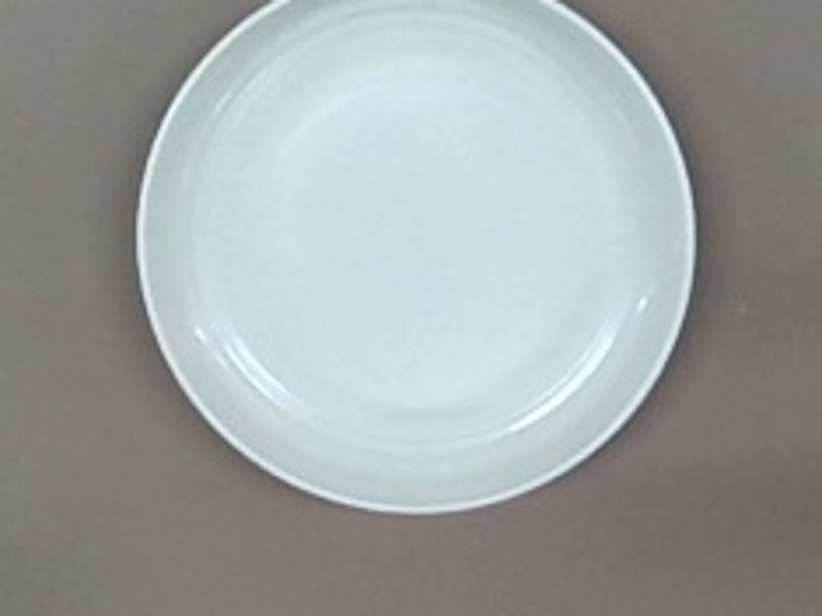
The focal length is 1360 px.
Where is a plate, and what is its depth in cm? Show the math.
Pixel: (421, 225)
Opposite edges: (138, 239), (694, 239)
Size in pixels = 694 - 138 = 556 px
Physical size ≈ 19.8 cm
Depth = focal length × physical size / size in pixels = 1360 × 19.8 / 556 = 48.4 cm
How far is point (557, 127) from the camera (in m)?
0.49
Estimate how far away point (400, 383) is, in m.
0.52
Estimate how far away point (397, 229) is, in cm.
50.1
